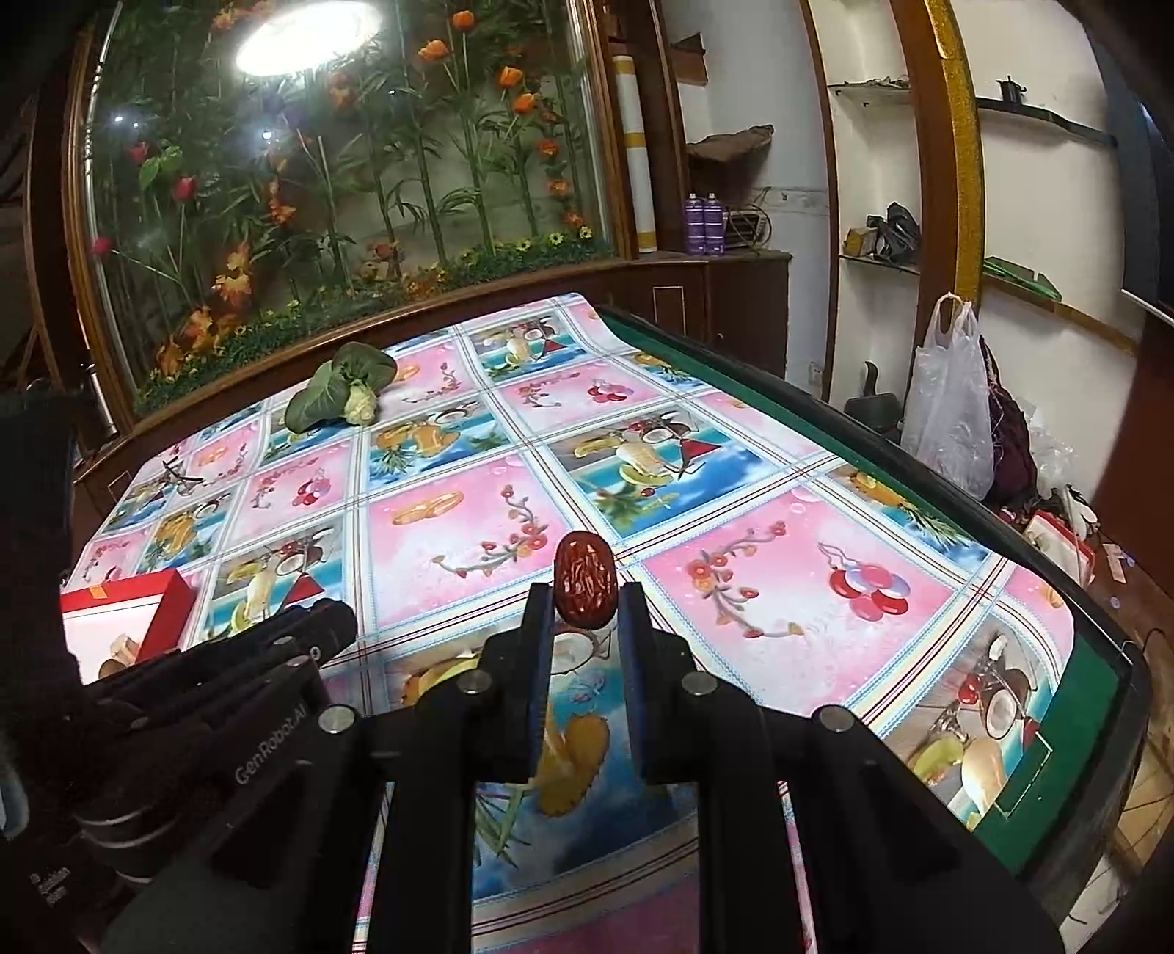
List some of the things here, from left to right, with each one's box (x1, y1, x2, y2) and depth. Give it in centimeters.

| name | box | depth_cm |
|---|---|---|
| green leafy vegetable | [284, 362, 349, 434] | 42.0 |
| green leafy vegetable | [332, 341, 397, 393] | 43.7 |
| purple bottle | [685, 192, 706, 255] | 120.3 |
| purple bottle | [703, 192, 725, 255] | 117.9 |
| black bag | [867, 202, 922, 265] | 80.0 |
| white plastic bag | [901, 294, 993, 499] | 69.2 |

